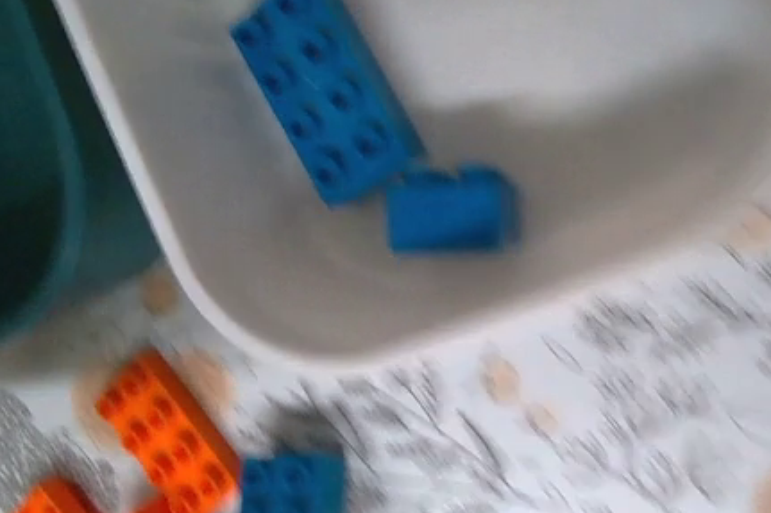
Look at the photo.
Work out the camera-relative left/right, up/down and forward/back move that takes the blue lego at 308,56 to the spot where the orange lego at 158,417 is. I need it in centimeters. Answer: left: 6.8, then down: 11.5, then forward: 5.3
Relative to the photo, should the blue brick at 292,492 be pushed down or up so it arrives at the blue lego at 308,56? Answer: up
Could you check if the blue brick at 292,492 is to the left or right of the orange lego at 158,417 in this image? Answer: right
